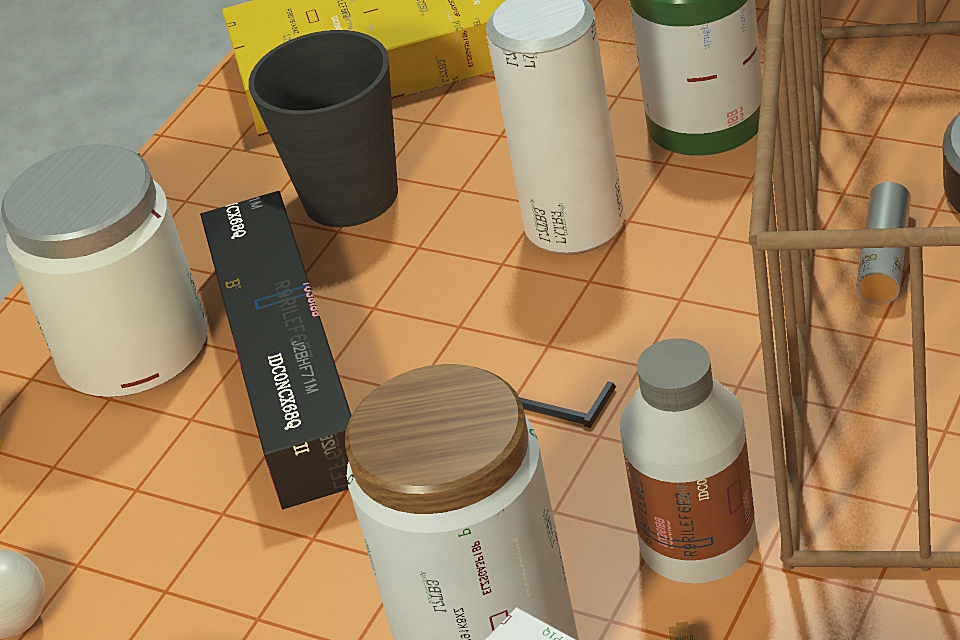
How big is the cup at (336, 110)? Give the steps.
Actual span ≈ 10.4 cm
Endpoints: (302, 36), (384, 212)
Span in the image = √((384 − 302)² + (212 − 36)²) = 194 px
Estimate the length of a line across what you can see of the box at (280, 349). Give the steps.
Actual span ≈ 4.3 cm
Endpoints: (239, 362), (325, 336)
Span in the image = √((325 − 239)² + (362 − 336)²) = 90 px
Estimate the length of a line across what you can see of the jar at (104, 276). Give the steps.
Actual span ≈ 12.6 cm
Endpoints: (62, 150), (143, 391)
Span in the image = √((143 − 62)² + (391 − 150)²) = 254 px
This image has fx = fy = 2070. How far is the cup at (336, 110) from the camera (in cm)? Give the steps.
Depth = focal length × actual span / span in the image = 2070 × 10.4 / 194 = 111.0 cm
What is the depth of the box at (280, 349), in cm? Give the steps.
Depth = focal length × actual span / span in the image = 2070 × 4.3 / 90 = 98.9 cm
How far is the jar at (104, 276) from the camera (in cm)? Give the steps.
Depth = focal length × actual span / span in the image = 2070 × 12.6 / 254 = 102.7 cm
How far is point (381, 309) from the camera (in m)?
1.06
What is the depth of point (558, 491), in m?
0.95
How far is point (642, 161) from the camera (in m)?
1.12
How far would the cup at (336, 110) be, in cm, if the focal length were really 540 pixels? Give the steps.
Depth = focal length × actual span / span in the image = 540 × 10.4 / 194 = 28.9 cm
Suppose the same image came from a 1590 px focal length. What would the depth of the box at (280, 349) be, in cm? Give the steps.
Depth = focal length × actual span / span in the image = 1590 × 4.3 / 90 = 76.0 cm
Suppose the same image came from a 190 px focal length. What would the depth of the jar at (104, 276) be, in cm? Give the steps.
Depth = focal length × actual span / span in the image = 190 × 12.6 / 254 = 9.4 cm
